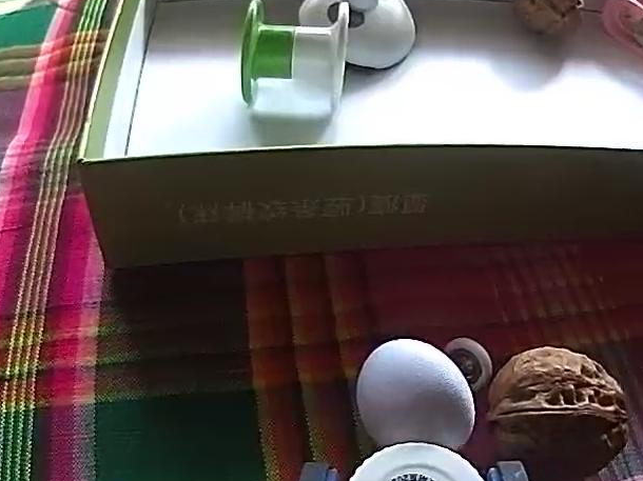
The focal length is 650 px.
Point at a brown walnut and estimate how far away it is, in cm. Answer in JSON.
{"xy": [559, 408], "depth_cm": 12.1}
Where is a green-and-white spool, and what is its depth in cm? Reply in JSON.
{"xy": [295, 66], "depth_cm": 18.2}
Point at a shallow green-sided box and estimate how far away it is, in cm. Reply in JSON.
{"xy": [474, 208], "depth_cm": 15.9}
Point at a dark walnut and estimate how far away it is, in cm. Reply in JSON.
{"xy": [548, 0], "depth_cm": 22.7}
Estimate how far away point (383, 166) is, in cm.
14.1
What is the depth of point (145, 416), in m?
0.13
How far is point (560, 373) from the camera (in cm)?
12.6
